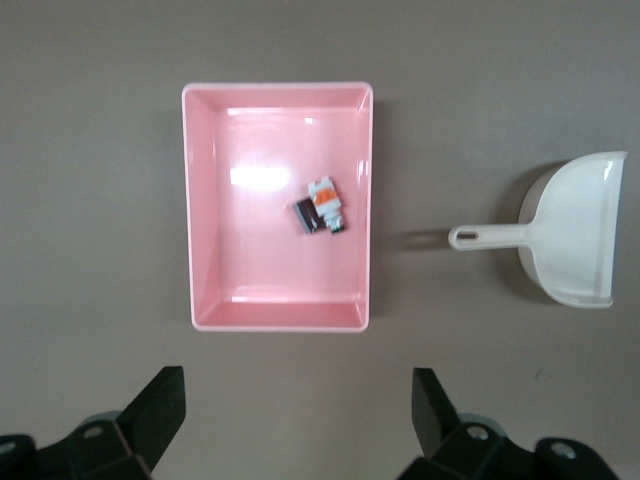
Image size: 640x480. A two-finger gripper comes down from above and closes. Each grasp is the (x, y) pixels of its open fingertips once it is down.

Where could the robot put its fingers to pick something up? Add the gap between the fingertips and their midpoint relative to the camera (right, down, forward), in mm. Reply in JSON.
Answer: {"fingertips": [[302, 231], [339, 186]], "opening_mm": 90, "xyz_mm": [-4, -54, 598]}

